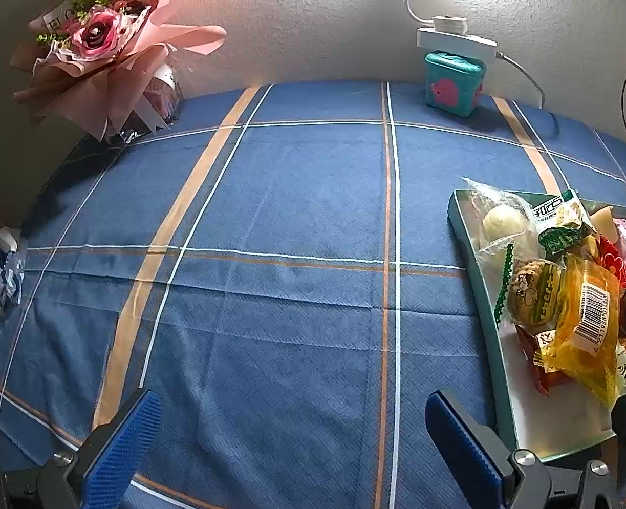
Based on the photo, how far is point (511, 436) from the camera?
0.485ft

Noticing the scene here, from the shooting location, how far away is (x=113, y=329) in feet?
0.810

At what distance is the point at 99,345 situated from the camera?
23.7 cm

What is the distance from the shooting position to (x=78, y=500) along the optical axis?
0.041 m

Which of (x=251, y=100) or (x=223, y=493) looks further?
(x=251, y=100)

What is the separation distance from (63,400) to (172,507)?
0.155 meters

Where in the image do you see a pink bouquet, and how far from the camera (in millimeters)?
(108, 60), 305 millimeters

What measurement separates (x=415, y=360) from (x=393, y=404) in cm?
3.6

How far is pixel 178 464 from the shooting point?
0.570 feet

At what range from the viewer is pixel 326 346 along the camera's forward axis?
0.726 feet

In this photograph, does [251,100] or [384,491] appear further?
[251,100]

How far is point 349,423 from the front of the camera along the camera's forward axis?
0.611 ft

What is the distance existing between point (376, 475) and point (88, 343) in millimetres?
280

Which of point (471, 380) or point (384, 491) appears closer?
point (384, 491)

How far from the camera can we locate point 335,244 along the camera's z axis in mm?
277

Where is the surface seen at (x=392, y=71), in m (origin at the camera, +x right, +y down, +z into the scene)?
(0.139, -0.319, 0.466)

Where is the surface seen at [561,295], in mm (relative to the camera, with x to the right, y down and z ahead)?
(193, 22, 186)

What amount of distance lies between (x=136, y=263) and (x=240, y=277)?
124 mm
